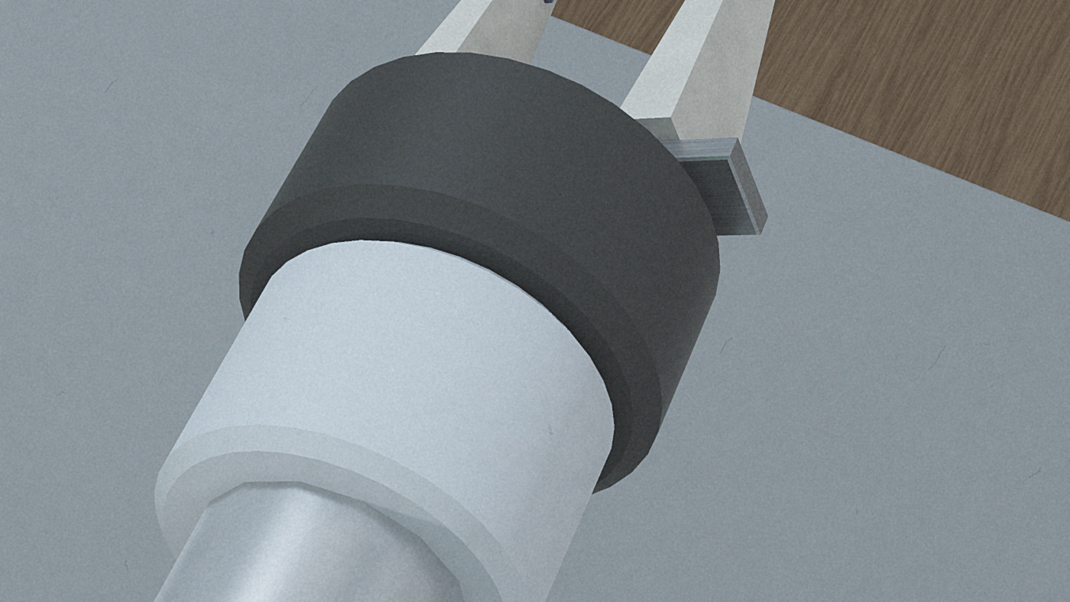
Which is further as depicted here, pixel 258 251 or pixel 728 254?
pixel 728 254

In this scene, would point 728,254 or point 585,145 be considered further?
point 728,254

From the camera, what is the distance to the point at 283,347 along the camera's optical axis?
17.32 inches

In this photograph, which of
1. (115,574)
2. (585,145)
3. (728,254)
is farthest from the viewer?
(728,254)

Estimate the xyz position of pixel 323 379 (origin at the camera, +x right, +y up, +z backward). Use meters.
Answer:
(-0.034, -0.013, -0.431)

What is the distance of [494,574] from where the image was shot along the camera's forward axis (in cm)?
43.0

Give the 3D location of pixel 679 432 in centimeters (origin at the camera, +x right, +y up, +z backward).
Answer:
(4.6, -4.1, -83.5)

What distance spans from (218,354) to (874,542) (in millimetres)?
216

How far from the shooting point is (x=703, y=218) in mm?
481

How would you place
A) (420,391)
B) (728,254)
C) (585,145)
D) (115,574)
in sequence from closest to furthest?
(420,391) → (585,145) → (115,574) → (728,254)

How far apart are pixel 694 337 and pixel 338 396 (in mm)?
84

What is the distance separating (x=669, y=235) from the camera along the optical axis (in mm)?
470

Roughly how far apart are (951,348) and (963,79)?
3.391ft

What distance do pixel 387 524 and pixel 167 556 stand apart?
39.9 cm

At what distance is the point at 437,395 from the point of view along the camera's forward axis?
1.415 ft

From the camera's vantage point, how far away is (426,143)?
0.459m

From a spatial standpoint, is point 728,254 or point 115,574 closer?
point 115,574

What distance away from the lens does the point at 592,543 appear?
81.5 cm

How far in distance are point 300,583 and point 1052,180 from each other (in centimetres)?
145.5

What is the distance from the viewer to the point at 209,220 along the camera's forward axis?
2.877 ft

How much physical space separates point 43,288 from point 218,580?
18.17 inches

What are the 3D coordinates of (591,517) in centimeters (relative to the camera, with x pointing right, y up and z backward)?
(1.7, -6.7, -82.0)

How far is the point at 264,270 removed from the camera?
474 mm
